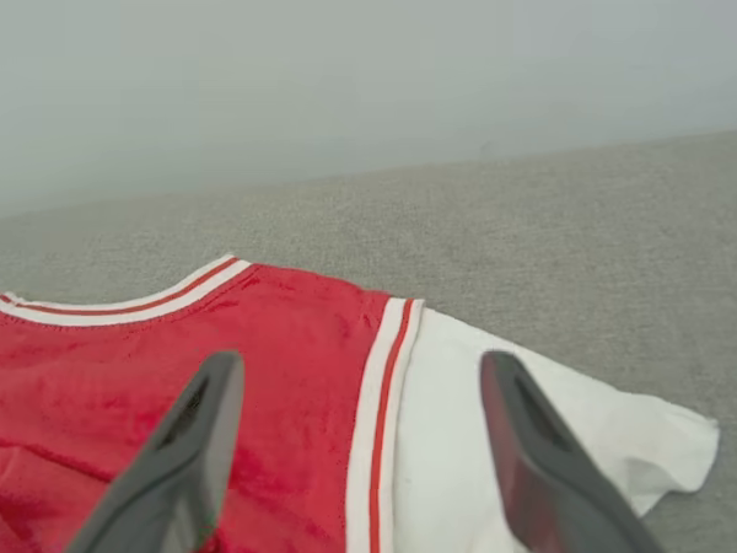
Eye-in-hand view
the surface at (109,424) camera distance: 23.6 centimetres.
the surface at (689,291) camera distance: 26.2 centimetres.
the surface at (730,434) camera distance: 20.8 centimetres.
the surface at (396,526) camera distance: 19.4 centimetres.
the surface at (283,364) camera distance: 25.3 centimetres.
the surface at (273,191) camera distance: 40.0 centimetres.
